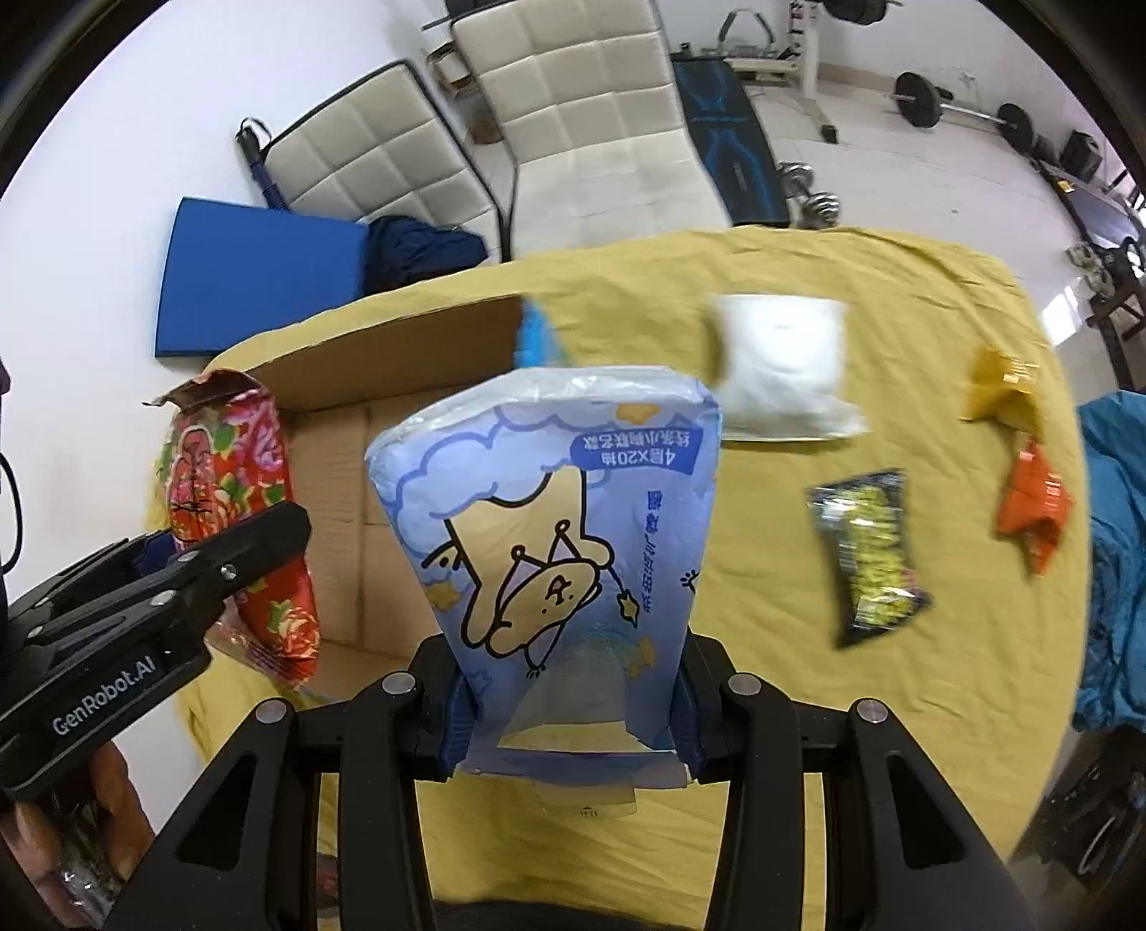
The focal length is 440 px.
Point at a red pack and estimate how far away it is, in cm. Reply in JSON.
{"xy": [230, 495], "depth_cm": 11.8}
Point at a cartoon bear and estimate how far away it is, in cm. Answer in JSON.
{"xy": [552, 545], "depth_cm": 7.5}
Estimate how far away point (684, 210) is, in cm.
64.8
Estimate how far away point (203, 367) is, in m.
0.527
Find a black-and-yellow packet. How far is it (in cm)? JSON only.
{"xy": [871, 552], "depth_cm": 25.0}
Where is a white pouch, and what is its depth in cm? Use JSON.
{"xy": [785, 366], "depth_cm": 24.7}
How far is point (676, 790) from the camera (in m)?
0.257
